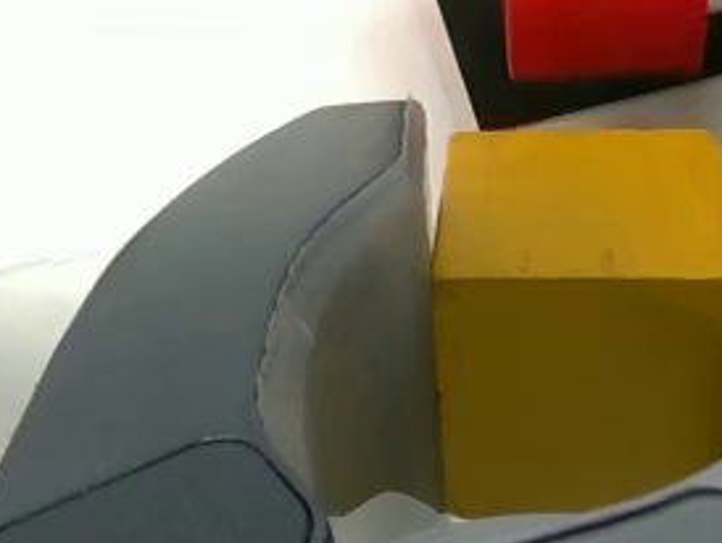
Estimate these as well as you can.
Checking: how far is the surface at column 154, row 183 from the surface at column 457, row 112? Use millimetres. Roughly is fine.
~85 mm

Checking: how far is the surface at column 259, row 125 from the surface at column 111, row 436? Use millimetres. Roughly is fine.
~197 mm

Checking: how far is the surface at column 718, row 104 from the surface at column 83, row 177? Use millimetres. Roughly is fine.
~170 mm

